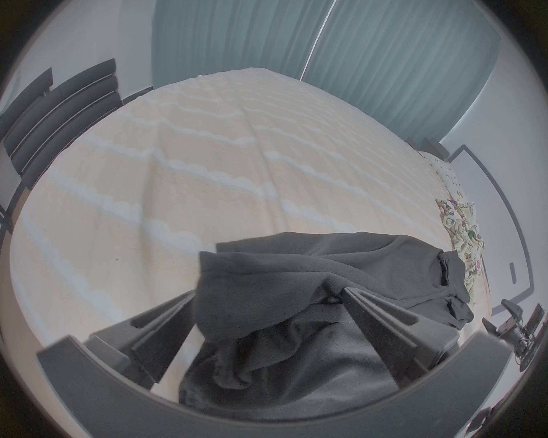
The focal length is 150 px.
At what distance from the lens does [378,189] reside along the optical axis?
0.24 m

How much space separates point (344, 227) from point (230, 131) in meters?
0.21

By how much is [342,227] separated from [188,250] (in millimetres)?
159

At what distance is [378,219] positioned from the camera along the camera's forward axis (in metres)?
0.19

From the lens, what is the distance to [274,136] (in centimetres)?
22.3

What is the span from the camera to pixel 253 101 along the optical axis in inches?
11.59

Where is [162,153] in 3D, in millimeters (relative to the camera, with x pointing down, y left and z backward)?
(-79, 133, -144)

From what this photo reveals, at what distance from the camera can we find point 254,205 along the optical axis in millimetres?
142

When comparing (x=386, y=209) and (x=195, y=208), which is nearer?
(x=195, y=208)

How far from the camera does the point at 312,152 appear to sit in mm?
228

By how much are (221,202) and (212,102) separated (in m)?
0.27

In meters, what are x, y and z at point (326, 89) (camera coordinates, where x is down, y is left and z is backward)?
(-1.171, -0.483, -1.023)

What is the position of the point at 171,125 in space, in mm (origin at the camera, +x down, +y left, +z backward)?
(-143, 154, -176)

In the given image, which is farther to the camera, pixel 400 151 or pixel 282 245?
pixel 400 151

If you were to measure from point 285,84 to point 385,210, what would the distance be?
0.71 m

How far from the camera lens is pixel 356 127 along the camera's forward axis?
44.7cm

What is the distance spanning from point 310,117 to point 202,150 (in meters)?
0.30

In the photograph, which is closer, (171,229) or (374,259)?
(171,229)

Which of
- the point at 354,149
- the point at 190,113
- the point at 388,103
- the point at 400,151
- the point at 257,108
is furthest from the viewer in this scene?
the point at 388,103

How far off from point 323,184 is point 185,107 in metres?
0.28

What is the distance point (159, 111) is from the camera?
0.19 metres

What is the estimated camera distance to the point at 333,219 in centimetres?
16.5

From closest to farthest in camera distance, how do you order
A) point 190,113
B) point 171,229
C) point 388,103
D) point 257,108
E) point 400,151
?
1. point 171,229
2. point 190,113
3. point 257,108
4. point 400,151
5. point 388,103
